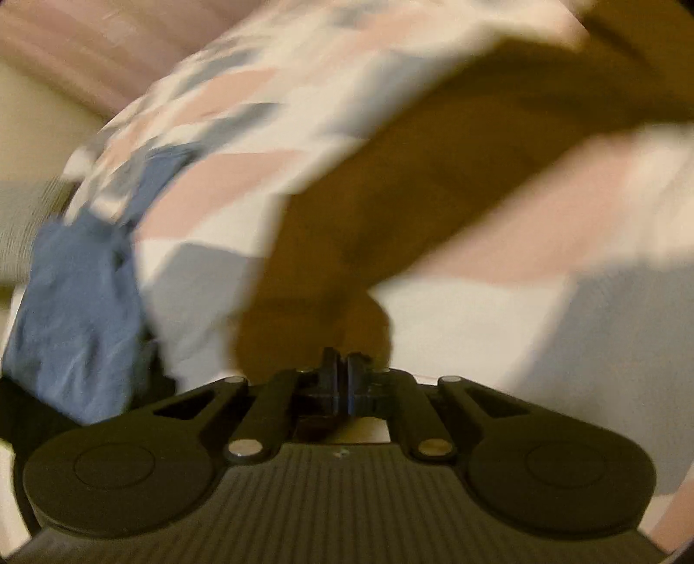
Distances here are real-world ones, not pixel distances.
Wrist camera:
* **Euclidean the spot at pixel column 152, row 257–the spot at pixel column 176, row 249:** 4 cm
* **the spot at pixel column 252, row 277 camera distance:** 23 cm
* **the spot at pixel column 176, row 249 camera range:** 26 cm
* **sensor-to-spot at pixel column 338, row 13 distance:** 42 cm
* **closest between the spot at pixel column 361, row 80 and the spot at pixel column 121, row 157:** the spot at pixel column 361, row 80
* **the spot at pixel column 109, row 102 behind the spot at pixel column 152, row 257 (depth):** 89 cm
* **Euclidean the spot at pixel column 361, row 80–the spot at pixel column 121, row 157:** 62 cm
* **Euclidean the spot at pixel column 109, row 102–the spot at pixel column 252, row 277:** 173 cm
